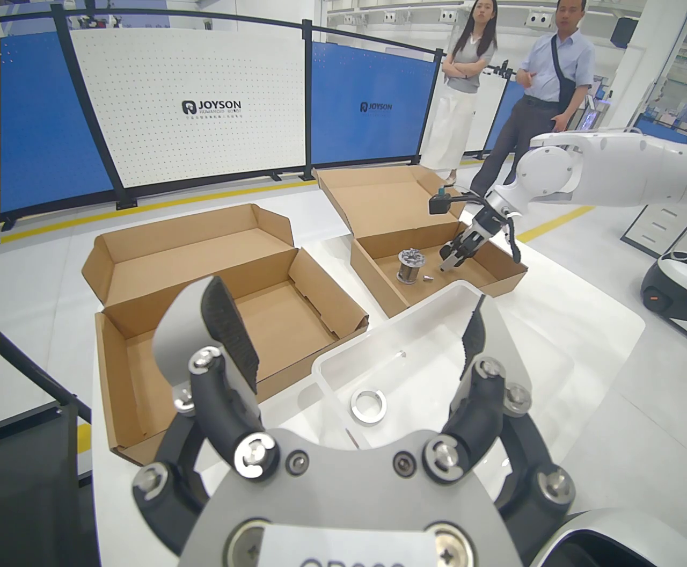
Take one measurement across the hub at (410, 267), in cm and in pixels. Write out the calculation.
Physical size ~ 7.2 cm
Edges: (409, 284), (412, 249)
Size in pixels = sqrt((412 - 409)**2 + (284 - 249)**2) = 35 px
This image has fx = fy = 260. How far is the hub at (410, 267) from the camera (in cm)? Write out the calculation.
Distance = focal length * physical size / size in pixels = 260 * 7.2 / 35 = 53.5 cm
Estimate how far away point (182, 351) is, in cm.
8.6
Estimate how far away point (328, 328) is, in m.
0.441
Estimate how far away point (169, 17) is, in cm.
132.1
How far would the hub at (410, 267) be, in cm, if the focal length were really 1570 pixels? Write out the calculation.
Distance = focal length * physical size / size in pixels = 1570 * 7.2 / 35 = 323.0 cm
